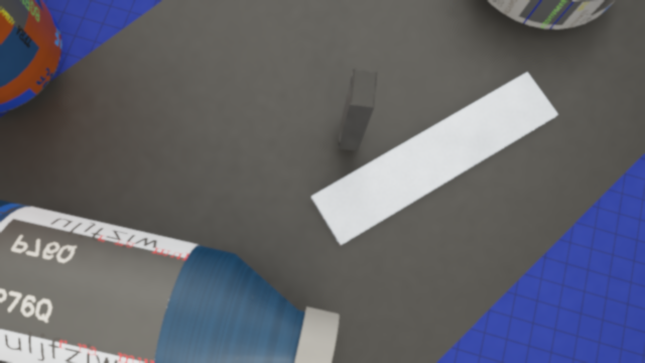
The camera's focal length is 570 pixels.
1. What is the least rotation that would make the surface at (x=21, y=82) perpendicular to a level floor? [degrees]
0
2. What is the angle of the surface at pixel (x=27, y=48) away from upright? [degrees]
0
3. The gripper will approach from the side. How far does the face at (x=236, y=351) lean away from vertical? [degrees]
58
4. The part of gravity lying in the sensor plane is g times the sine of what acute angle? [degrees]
15
